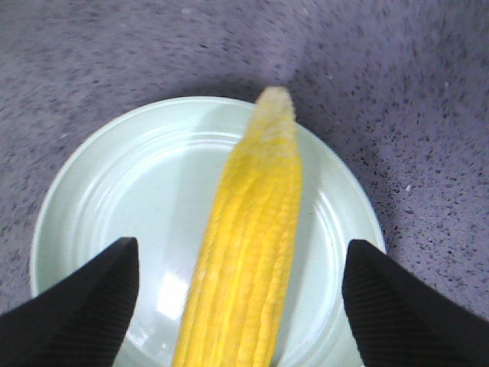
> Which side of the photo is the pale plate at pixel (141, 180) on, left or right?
left
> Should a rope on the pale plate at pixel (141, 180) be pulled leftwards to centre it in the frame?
no
